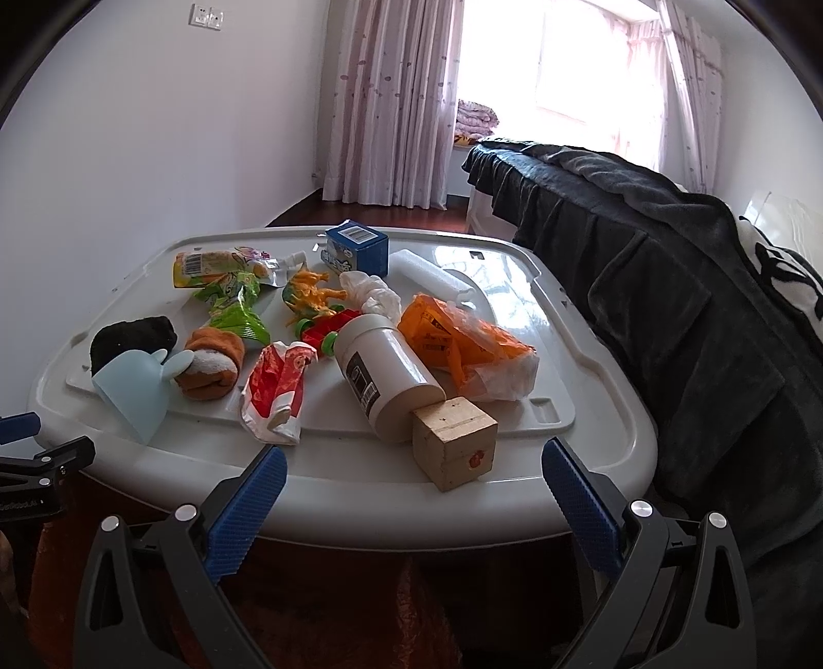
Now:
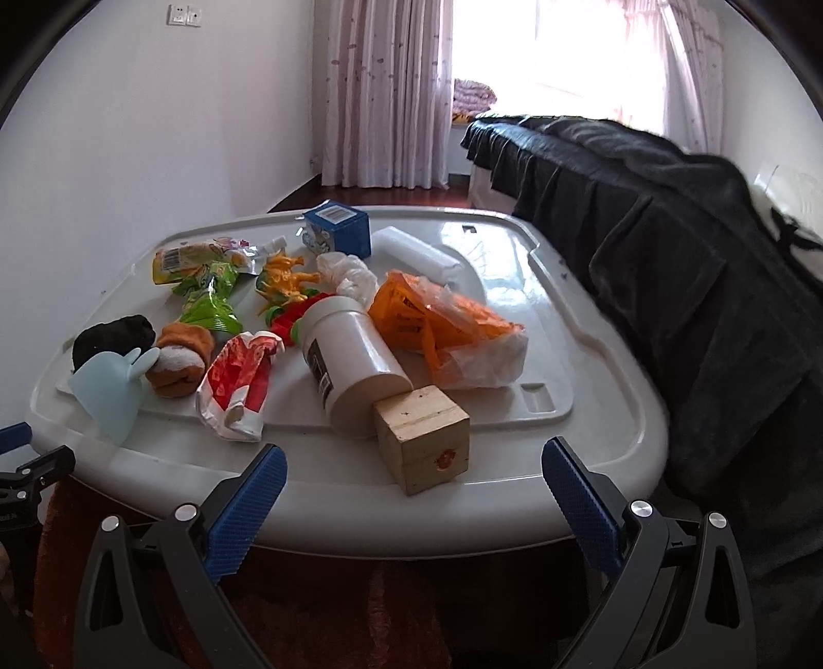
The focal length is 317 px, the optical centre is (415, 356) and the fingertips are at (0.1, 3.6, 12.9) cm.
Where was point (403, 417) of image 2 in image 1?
[442, 422]
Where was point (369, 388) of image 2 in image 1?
[411, 397]
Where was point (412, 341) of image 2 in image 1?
[437, 358]
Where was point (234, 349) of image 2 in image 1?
[268, 357]
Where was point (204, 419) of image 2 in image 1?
[244, 421]
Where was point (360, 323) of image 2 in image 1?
[397, 340]
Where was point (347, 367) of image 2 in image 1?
[391, 378]
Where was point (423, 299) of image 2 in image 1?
[452, 321]
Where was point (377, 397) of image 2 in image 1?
[416, 405]
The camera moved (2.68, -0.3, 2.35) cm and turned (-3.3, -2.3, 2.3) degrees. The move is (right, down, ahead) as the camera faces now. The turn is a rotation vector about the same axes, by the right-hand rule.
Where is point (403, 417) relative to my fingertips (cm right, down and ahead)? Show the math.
In image 1: (442, 422)
Lens distortion: small
With the camera's turn undone = (442, 422) rotated by (3.3, 2.3, -2.3) degrees = (457, 402)
Disparity in x = 457 − 403 = 54 px
Pixels from centre = 457 − 415 = 42 px
Depth = (focal length × move right − pixels from centre × move ahead) ÷ disparity = (317 × 2.68 − 42 × 2.35) ÷ 54 = (849.56 − 98.7) ÷ 54 = 750.86 ÷ 54 = 13.9 cm
Right of the camera = (x − centre x) × depth ÷ focal length = (403 − 415) × 13.9 ÷ 317 = -0.5 cm
Down from the camera = (y − centre y) × depth ÷ focal length = (417 − 356) × 13.9 ÷ 317 = 2.7 cm
Offset = (right, down, depth) − fingertips = (-0.5, 2.7, 13.9) − (0.1, 3.6, 12.9) = (-0.6, -0.9, 1.0) cm
Is that point where the fingertips would close? maybe
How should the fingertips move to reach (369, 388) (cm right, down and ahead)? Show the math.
In image 1: (411, 397)
Lens distortion: small
With the camera's turn undone = (411, 397) rotated by (3.3, 2.3, -2.3) degrees = (425, 378)
Disparity in x = 425 − 369 = 56 px
Pixels from centre = 425 − 415 = 10 px
Depth = (focal length × move right − pixels from centre × move ahead) ÷ disparity = (317 × 2.68 − 10 × 2.35) ÷ 56 = (849.56 − 23.5) ÷ 56 = 826.06 ÷ 56 = 14.8 cm
Right of the camera = (x − centre x) × depth ÷ focal length = (369 − 415) × 14.8 ÷ 317 = -2.1 cm
Down from the camera = (y − centre y) × depth ÷ focal length = (388 − 356) × 14.8 ÷ 317 = 1.5 cm
Offset = (right, down, depth) − fingertips = (-2.1, 1.5, 14.8) − (0.1, 3.6, 12.9) = (-2.2, -2.1, 1.9) cm
Is that point where the fingertips would close? no
